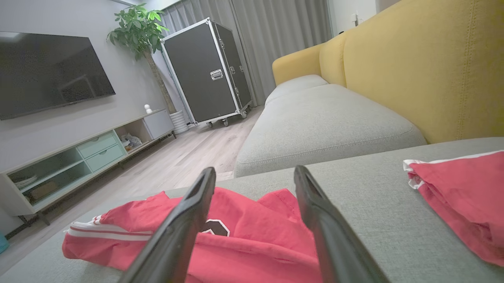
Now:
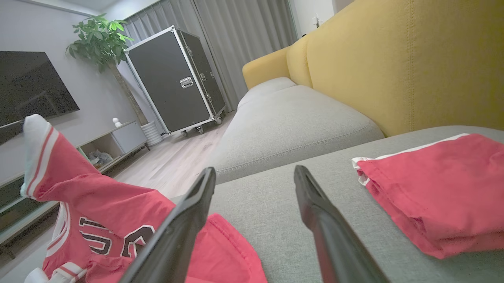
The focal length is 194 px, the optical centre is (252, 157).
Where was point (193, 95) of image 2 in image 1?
[222, 87]
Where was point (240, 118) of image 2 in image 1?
[269, 113]
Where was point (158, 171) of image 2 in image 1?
[183, 158]
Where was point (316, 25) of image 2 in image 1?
[355, 22]
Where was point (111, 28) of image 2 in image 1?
[149, 18]
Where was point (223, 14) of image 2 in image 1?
[258, 8]
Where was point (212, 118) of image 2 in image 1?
[237, 111]
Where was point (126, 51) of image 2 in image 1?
[162, 40]
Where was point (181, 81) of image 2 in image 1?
[211, 73]
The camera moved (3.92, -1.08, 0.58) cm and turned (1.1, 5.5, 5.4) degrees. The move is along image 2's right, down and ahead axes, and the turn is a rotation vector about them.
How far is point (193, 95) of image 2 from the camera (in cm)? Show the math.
In image 1: (222, 87)
Lens distortion: small
Corrected for the turn = (222, 87) rotated by (-1.1, -5.5, -5.4) degrees = (196, 94)
Disparity in x = 196 - 193 = 3 px, too small to triangulate
Estimated depth ≈ 249.3 cm
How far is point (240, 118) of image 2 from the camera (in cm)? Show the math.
In image 1: (269, 113)
Lens distortion: small
Corrected for the turn = (269, 113) rotated by (-1.1, -5.5, -5.4) degrees = (246, 116)
Disparity in x = 246 - 240 = 6 px, too small to triangulate
Estimated depth ≈ 104.1 cm
